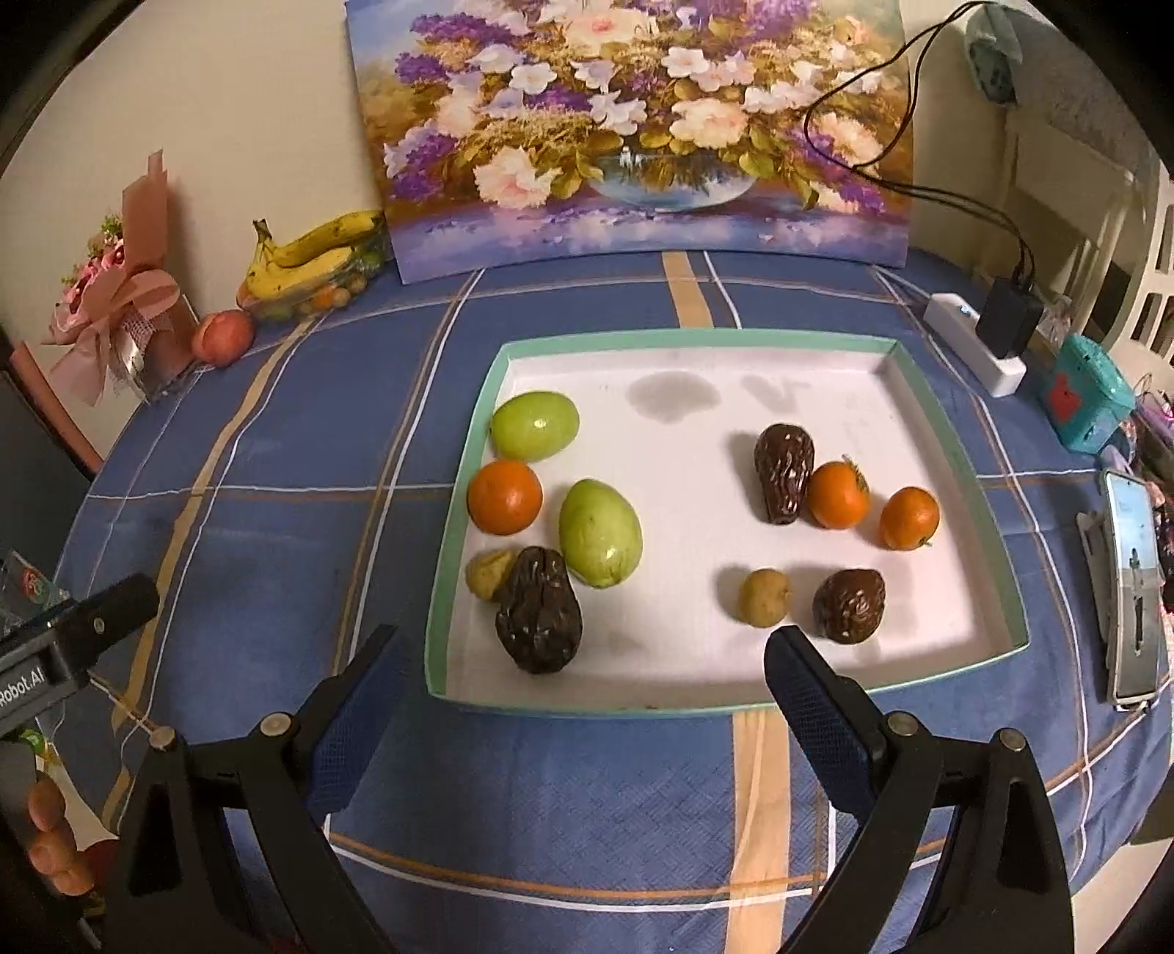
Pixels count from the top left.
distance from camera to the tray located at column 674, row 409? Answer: Approximately 275 mm
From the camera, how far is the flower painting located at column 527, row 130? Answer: Approximately 326 mm
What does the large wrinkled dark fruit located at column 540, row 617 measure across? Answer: Approximately 35 mm
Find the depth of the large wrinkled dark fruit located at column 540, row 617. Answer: Approximately 180 mm
